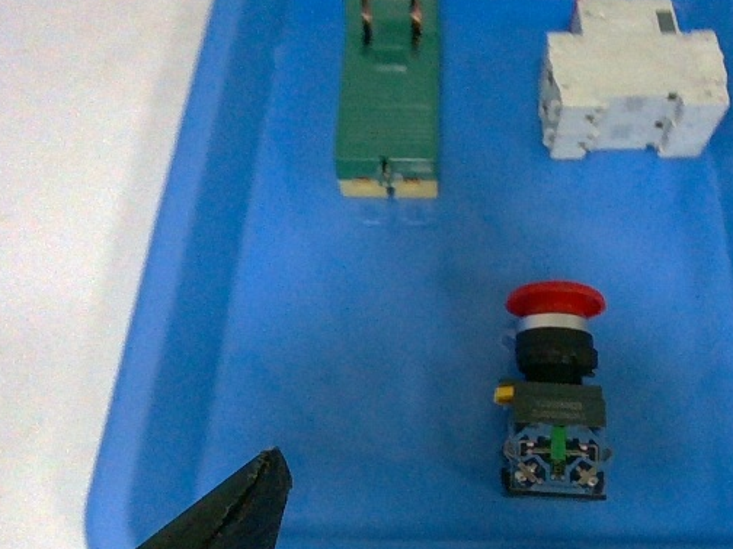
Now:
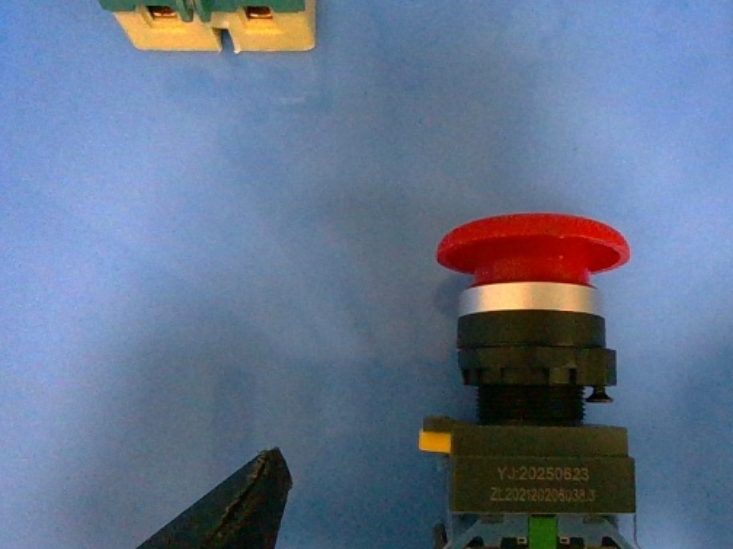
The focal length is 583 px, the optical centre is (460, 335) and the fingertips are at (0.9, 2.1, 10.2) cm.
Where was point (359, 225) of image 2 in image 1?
[455, 286]
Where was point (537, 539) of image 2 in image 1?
[555, 438]
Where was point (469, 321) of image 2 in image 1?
[522, 333]
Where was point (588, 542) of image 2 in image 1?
[581, 441]
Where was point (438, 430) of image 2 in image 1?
[506, 385]
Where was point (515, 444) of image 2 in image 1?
[545, 390]
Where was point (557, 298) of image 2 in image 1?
[569, 322]
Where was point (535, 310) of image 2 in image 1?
[558, 327]
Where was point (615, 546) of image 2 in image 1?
[595, 444]
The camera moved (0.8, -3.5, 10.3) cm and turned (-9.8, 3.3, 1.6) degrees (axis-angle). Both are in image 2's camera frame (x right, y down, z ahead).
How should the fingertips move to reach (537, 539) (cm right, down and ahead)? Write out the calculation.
Same point in image 1: (555, 438)
Lens distortion: small
Corrected for the turn = (555, 438) rotated by (9.8, -3.3, -1.6) degrees = (521, 335)
Parallax in y = 335 - 539 = -204 px
Pixels from centre = 335 - 335 = 0 px
Depth = (focal length × move down - pixels from centre × move ahead) / parallax = (583 × (-3.5) - 0 × 10.3) / (-204) = (-2040.5 - 0) / (-204) = -2040.5 / (-204) = 10.0 cm
Right of the camera = (x - centre x) × depth / focal length = (537 - 460) × 10.0 / 583 = 1.3 cm
Down from the camera = (y - centre y) × depth / focal length = (539 - 335) × 10.0 / 583 = 3.5 cm
From the fingertips = (right, down, depth) - fingertips = (1.3, 3.5, 10.0) - (0.9, 2.1, 10.2) = (0.4, 1.4, -0.2) cm
Between the fingers? maybe
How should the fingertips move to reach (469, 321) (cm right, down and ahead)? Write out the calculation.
Same point in image 1: (522, 333)
Lens distortion: small
Corrected for the turn = (522, 333) rotated by (9.8, -3.3, -1.6) degrees = (487, 231)
Parallax in y = 231 - 321 = -90 px
Pixels from centre = 231 - 335 = -104 px
Depth = (focal length × move down - pixels from centre × move ahead) / parallax = (583 × (-3.5) - (-104) × 10.3) / (-90) = (-2040.5 - (-1071.2)) / (-90) = -969.3 / (-90) = 10.8 cm
Right of the camera = (x - centre x) × depth / focal length = (469 - 460) × 10.8 / 583 = 0.2 cm
Down from the camera = (y - centre y) × depth / focal length = (321 - 335) × 10.8 / 583 = -0.3 cm
From the fingertips = (right, down, depth) - fingertips = (0.2, -0.3, 10.8) - (0.9, 2.1, 10.2) = (-0.7, -2.4, 0.6) cm
Between the fingers? no
